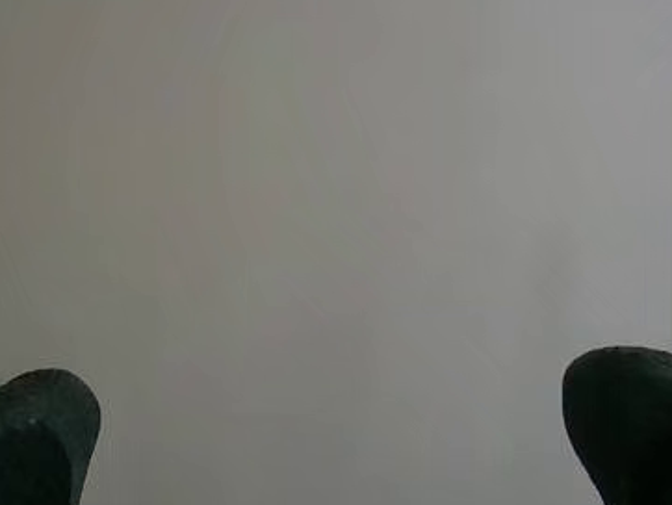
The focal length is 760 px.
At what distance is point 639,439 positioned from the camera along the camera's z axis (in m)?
0.083

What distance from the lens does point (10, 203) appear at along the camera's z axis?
829 mm

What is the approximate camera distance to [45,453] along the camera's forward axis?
0.254 ft

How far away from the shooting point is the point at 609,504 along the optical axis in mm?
90

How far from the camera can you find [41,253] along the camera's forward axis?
808 millimetres
